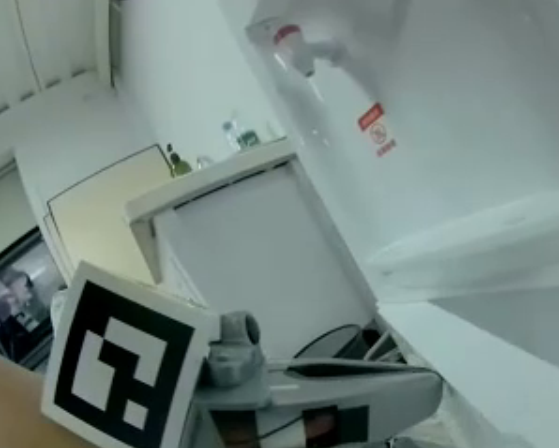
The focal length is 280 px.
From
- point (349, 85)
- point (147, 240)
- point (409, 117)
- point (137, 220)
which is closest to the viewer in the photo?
point (409, 117)

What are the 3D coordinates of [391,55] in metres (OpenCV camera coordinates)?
(0.077, -0.140, 0.212)

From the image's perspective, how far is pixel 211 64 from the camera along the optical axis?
117.0cm

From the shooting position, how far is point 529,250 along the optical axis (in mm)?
125

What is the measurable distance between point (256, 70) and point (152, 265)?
2.733 feet

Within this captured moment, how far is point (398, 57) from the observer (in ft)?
0.678

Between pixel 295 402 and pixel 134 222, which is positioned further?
pixel 134 222

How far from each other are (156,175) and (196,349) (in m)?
2.270

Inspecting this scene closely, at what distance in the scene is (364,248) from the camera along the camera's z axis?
11.75 inches

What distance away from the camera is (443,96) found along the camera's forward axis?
185mm

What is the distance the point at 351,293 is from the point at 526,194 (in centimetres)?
71.8

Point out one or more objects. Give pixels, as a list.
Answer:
- door [541, 366]

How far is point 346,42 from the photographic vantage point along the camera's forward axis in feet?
0.800

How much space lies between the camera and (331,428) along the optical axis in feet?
0.359

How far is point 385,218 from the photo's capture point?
0.913 feet

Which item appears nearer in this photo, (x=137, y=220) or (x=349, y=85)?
(x=349, y=85)

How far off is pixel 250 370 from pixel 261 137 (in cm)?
92.3

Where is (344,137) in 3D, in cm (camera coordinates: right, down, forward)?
(6.1, -8.8, 28.9)
